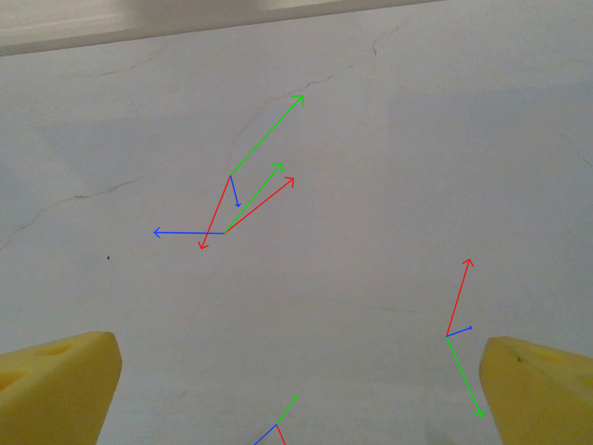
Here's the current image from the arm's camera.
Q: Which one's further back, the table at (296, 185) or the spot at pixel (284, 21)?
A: the spot at pixel (284, 21)
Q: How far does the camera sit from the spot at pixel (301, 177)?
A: approximately 22.6 centimetres
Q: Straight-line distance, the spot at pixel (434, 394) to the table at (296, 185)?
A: approximately 13.2 centimetres
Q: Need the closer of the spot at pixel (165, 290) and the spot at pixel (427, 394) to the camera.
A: the spot at pixel (427, 394)
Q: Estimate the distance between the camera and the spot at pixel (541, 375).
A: approximately 7.2 centimetres
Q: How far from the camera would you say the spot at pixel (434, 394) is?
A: approximately 14.3 centimetres
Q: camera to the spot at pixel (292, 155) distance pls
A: approximately 24.0 centimetres
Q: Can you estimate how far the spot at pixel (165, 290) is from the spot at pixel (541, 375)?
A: approximately 16.8 centimetres
